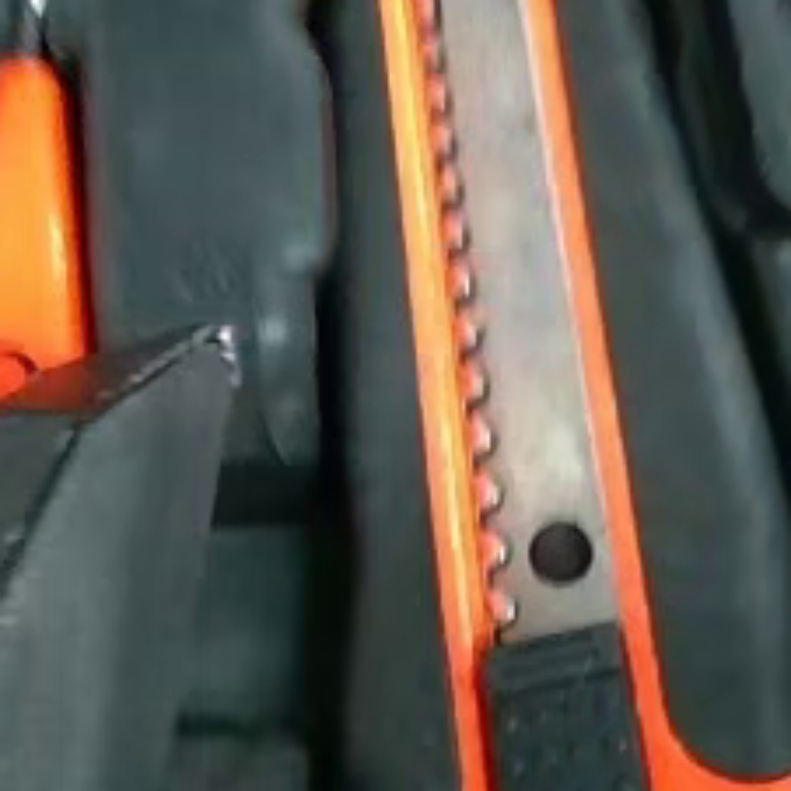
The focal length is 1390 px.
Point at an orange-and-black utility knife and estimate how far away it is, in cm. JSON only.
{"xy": [579, 771], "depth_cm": 10.3}
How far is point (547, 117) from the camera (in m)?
0.125
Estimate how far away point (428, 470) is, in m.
0.111
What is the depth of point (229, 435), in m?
0.110
